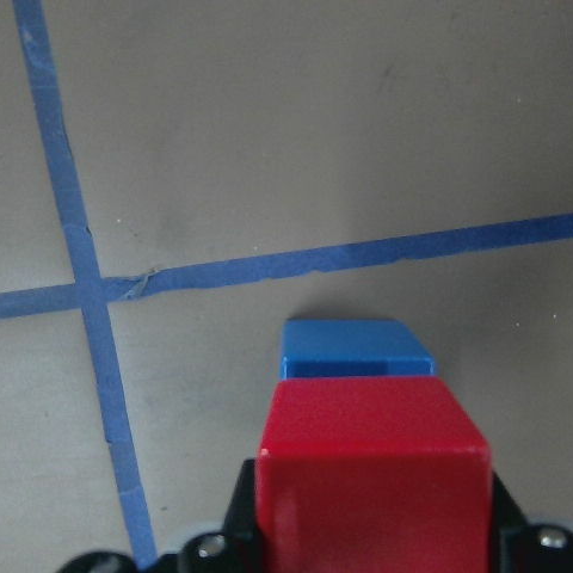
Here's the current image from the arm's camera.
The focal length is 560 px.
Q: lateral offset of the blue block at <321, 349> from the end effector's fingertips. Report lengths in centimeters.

Left: 1.2 cm

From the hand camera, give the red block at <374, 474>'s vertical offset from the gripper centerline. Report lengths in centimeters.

Up: 2.1 cm

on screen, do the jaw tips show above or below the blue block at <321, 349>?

Below

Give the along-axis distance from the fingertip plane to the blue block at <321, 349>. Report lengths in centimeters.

2.7 cm

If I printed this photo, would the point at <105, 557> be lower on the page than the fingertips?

Yes

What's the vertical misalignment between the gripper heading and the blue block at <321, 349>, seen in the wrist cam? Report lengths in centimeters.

Up: 3.4 cm

